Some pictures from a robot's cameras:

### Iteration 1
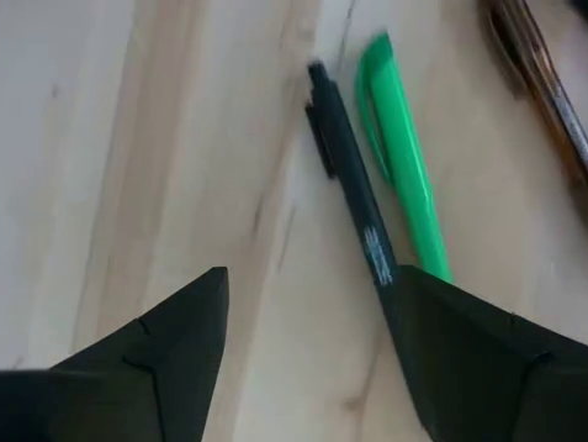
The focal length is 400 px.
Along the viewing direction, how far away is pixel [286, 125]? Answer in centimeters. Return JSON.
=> {"result_cm": 15.7}

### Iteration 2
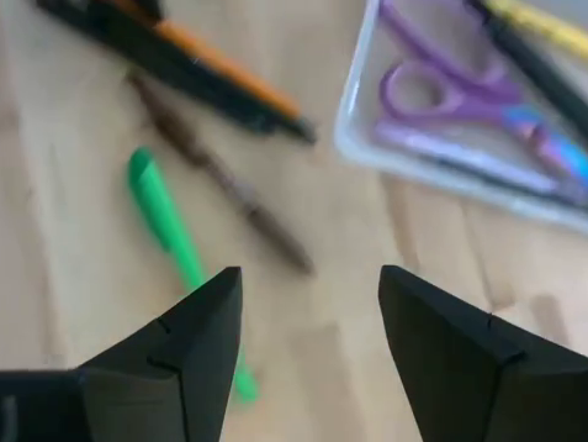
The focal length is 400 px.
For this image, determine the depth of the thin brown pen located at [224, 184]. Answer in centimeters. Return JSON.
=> {"result_cm": 21.4}
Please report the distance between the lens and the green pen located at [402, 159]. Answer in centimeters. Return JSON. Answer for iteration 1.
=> {"result_cm": 14.6}
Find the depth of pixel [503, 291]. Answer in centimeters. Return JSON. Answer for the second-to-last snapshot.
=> {"result_cm": 14.9}
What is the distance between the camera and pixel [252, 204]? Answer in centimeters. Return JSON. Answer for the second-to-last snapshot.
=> {"result_cm": 15.7}
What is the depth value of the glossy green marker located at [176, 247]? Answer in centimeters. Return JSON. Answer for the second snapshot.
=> {"result_cm": 20.1}
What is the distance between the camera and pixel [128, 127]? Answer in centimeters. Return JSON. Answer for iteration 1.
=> {"result_cm": 16.1}
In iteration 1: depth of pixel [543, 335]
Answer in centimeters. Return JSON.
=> {"result_cm": 7.0}
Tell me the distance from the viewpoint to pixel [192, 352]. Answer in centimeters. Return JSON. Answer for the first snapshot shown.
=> {"result_cm": 7.1}
